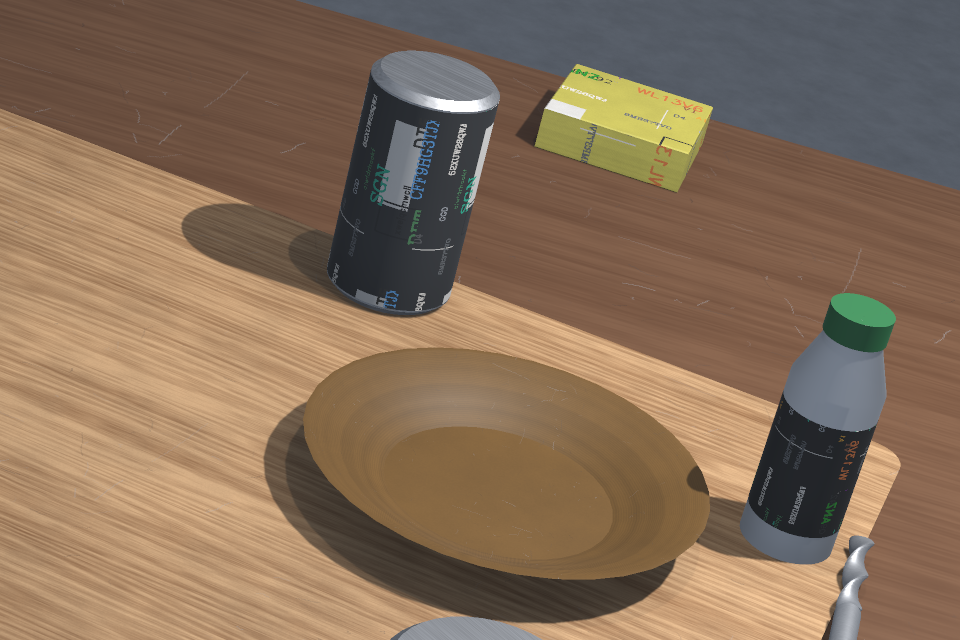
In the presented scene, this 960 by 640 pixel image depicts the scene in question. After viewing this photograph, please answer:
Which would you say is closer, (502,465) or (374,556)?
(374,556)

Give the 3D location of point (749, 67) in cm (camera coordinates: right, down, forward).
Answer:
(47.6, -44.6, 433.0)

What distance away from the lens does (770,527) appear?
112.7 centimetres

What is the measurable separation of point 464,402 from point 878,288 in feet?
1.142

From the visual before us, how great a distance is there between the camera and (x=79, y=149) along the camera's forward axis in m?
1.339

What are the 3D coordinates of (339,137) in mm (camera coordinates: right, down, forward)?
(-82, -107, 1433)

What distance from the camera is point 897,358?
1.345 metres

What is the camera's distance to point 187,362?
45.89 inches

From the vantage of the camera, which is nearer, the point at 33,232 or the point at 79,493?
the point at 79,493

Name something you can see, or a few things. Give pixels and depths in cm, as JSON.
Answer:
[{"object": "can", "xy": [412, 181], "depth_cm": 121.5}]

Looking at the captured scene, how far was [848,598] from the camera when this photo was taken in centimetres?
109.9

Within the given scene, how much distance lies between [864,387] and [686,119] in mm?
444

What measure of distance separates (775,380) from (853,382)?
200 mm

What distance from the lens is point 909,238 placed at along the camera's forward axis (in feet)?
4.900

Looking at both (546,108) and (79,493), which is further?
(546,108)

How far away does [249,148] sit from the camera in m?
1.392

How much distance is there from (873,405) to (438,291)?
25.9cm

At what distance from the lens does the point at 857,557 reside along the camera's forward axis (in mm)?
1130
